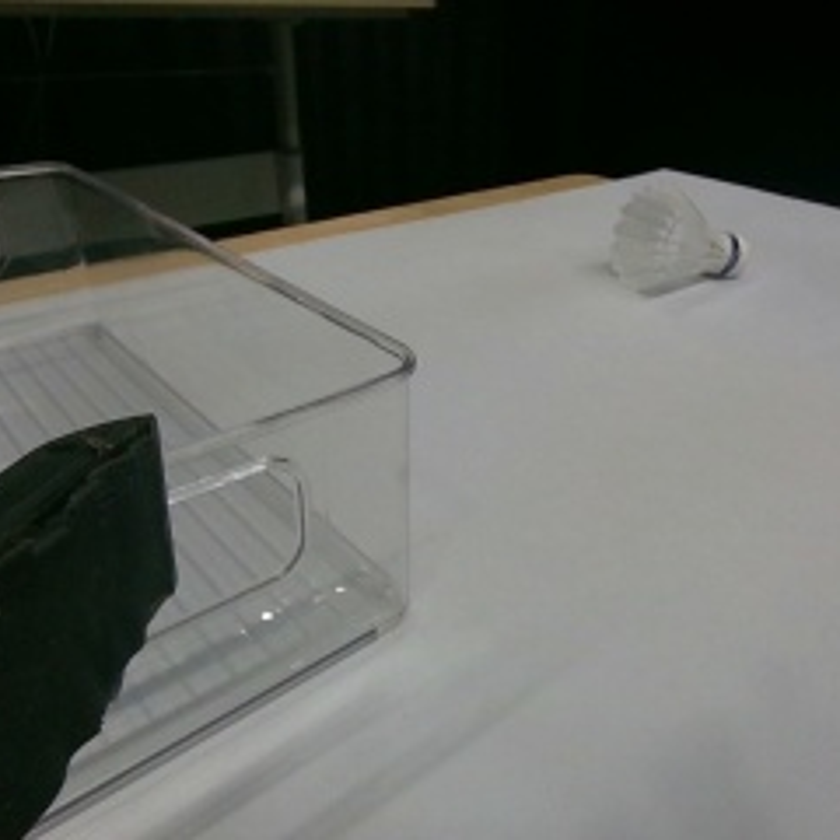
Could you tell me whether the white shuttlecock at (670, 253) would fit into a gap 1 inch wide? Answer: Nope
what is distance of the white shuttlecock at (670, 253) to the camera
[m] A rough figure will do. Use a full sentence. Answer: Relative to the camera, the white shuttlecock at (670, 253) sits at a depth of 0.43 meters.
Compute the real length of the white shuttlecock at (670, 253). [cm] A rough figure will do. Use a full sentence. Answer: A ruler laid along the white shuttlecock at (670, 253) would read about 8 centimeters.
